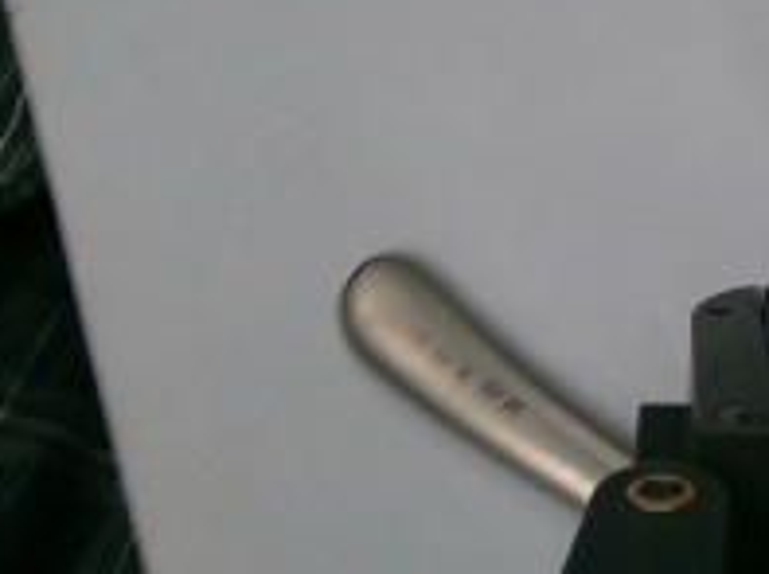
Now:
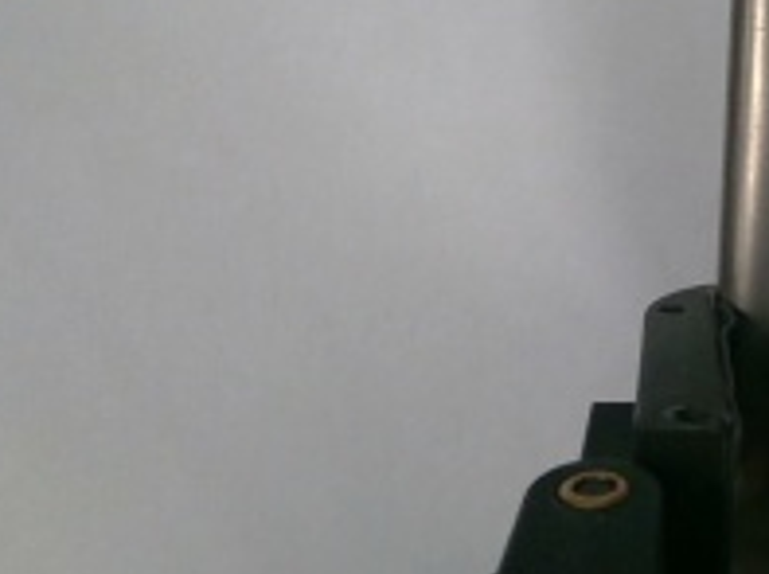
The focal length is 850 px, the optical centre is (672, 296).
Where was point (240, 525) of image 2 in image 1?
[503, 480]
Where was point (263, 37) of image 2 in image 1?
[633, 32]
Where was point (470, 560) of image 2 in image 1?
hidden
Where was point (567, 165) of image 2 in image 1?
out of view
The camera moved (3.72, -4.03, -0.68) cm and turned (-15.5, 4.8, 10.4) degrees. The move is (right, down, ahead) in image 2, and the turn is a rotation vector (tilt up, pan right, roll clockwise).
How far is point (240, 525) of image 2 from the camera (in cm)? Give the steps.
Same point in image 1: (503, 480)
Lens distortion: small
Corrected for the turn = (503, 480) rotated by (15.5, -4.8, -10.4) degrees = (448, 283)
Parallax in y = 283 − 525 = -242 px
Pixels from centre = 283 − 296 = -13 px
Depth = (focal length × move down − pixels from centre × move ahead) / parallax = (850 × (-4.03) − (-13) × (-0.68)) / (-242) = (-3425.5 − 8.84) / (-242) = -3434.34 / (-242) = 14.2 cm
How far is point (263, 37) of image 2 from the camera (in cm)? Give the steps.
Same point in image 1: (633, 32)
Lens distortion: small
Corrected for the turn = (633, 32) rotated by (15.5, -4.8, -10.4) degrees = (474, -233)
Parallax in y = -233 − 37 = -270 px
Pixels from centre = -233 − 296 = -529 px
Depth = (focal length × move down − pixels from centre × move ahead) / parallax = (850 × (-4.03) − (-529) × (-0.68)) / (-270) = (-3425.5 − 359.72) / (-270) = -3785.22 / (-270) = 14.0 cm
